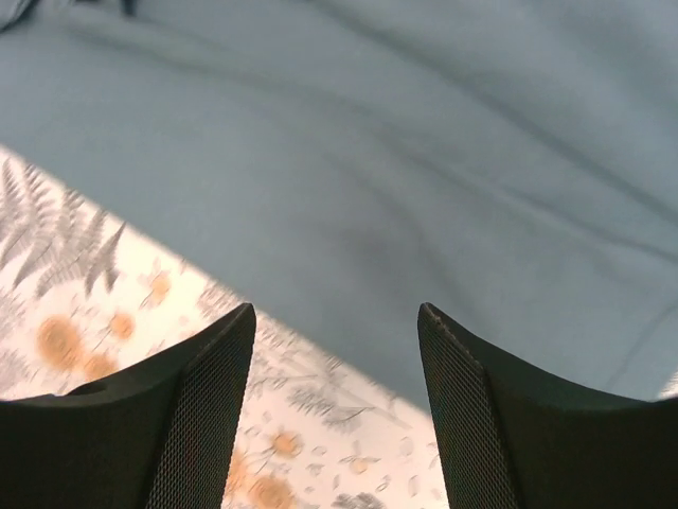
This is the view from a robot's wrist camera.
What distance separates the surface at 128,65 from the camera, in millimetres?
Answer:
I'd estimate 273 mm.
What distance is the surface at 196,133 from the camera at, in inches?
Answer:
About 10.4 in.
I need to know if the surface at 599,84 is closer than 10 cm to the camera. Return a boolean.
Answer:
False
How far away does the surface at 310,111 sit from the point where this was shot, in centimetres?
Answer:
Roughly 24.7 cm from the viewpoint.
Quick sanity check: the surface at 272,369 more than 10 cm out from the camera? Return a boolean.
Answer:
True
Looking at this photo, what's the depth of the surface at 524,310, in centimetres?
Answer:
It's 22.7 cm away.
